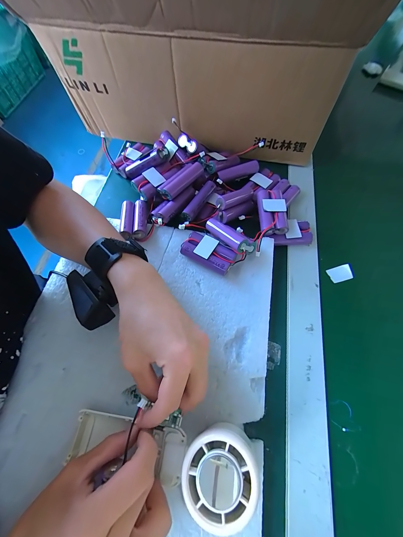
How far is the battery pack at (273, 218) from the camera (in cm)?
30.3
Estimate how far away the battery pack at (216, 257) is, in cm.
28.3
